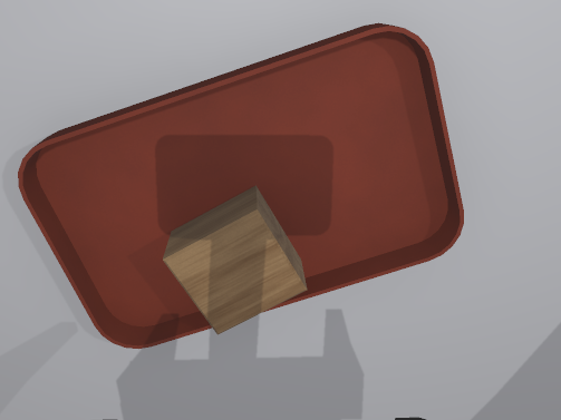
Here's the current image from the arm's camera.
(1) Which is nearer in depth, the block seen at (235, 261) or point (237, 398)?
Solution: the block seen at (235, 261)
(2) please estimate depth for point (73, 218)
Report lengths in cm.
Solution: 27.1 centimeters
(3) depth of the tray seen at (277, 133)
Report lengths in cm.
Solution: 26.0 centimeters
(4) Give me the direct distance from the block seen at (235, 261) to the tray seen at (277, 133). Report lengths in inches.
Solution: 2.6 inches
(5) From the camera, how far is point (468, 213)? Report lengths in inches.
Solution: 11.3 inches
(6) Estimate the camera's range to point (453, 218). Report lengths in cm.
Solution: 27.4 centimeters
